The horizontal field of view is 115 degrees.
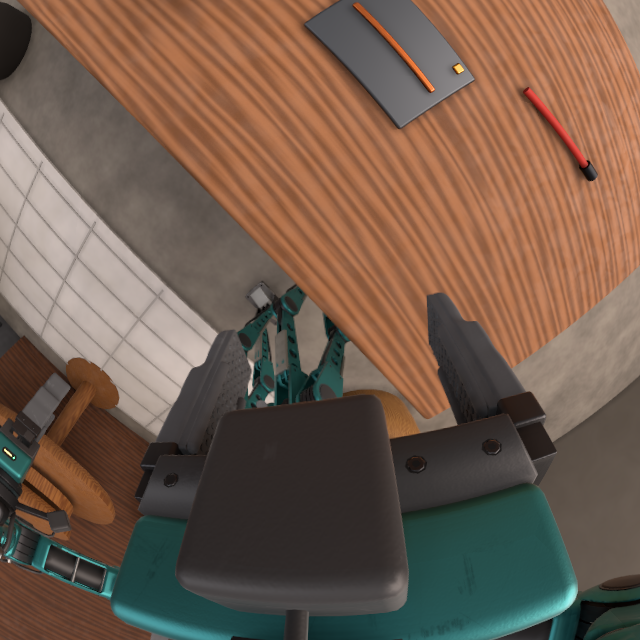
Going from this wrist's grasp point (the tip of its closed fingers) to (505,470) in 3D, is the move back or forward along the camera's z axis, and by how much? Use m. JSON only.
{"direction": "back", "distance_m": 0.104}

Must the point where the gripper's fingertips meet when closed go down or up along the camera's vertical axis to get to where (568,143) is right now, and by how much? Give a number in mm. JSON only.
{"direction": "up", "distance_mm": 313}

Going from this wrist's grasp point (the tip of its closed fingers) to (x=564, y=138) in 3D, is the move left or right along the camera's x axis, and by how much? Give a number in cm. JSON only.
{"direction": "right", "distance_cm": 41.3}

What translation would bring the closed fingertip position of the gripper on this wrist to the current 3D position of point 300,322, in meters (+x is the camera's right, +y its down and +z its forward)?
(-0.100, 0.004, 1.355)

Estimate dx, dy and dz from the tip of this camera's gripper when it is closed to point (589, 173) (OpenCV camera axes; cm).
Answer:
(48.1, -27.3, 22.7)

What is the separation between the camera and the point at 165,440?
0.10m

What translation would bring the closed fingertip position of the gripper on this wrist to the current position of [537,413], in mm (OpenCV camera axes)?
(53, 18, -87)

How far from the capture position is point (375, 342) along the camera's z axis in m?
0.60

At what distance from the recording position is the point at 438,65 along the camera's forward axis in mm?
339

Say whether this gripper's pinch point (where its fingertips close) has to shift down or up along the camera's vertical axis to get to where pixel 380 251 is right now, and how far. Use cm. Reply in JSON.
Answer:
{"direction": "up", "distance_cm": 12.0}

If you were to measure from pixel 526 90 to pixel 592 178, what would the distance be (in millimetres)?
206

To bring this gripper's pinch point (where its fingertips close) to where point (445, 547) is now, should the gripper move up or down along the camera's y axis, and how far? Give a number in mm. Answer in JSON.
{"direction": "down", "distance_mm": 33}

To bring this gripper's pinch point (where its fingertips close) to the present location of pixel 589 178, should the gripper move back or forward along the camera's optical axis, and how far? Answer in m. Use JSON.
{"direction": "forward", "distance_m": 0.235}

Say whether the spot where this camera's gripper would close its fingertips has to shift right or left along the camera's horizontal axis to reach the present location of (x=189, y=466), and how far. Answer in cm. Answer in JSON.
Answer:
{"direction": "left", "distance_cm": 4.1}

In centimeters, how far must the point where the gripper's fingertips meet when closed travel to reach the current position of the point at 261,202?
37.5

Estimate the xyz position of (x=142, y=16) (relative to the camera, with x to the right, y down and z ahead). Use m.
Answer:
(-0.286, -0.489, 0.285)

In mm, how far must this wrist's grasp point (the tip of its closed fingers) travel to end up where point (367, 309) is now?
413

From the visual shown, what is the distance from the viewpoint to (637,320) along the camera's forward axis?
1.49 metres
